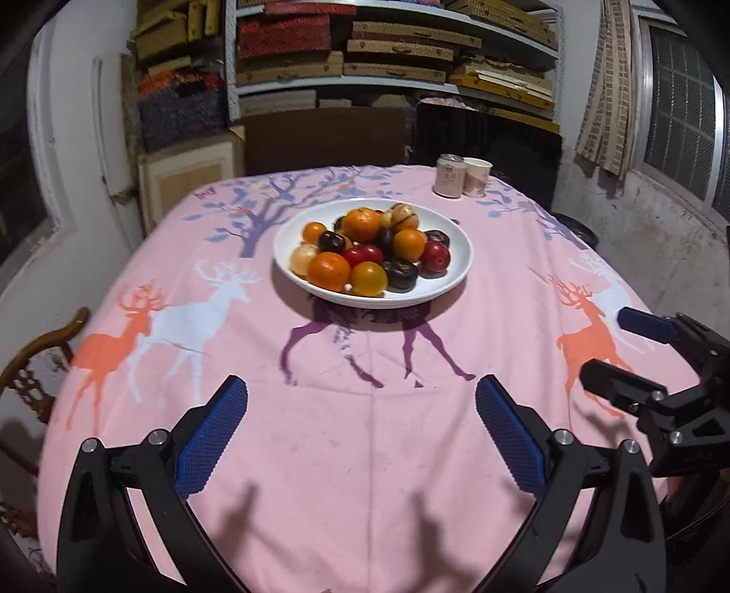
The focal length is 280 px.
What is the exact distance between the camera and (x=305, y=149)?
1.247m

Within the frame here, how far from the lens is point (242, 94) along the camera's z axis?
104.1 cm

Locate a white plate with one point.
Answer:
[450,278]

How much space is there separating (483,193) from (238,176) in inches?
45.83

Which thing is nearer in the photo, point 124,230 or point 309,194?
point 309,194

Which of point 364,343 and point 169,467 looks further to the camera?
point 364,343

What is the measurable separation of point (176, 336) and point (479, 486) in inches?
12.53

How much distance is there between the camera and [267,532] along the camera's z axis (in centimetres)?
13.2

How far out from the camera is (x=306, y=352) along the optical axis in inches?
10.10

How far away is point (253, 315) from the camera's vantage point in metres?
0.287

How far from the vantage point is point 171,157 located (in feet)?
3.544

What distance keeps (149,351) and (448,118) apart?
58.66 inches

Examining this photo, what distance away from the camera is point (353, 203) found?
0.445 meters

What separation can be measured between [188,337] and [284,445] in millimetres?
160

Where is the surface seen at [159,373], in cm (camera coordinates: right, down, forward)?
(-20.3, 7.3, 22.1)

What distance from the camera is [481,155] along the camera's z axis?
127.8cm

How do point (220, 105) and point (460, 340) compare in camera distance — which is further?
point (220, 105)

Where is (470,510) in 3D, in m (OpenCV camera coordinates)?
(0.076, 0.147, 0.145)
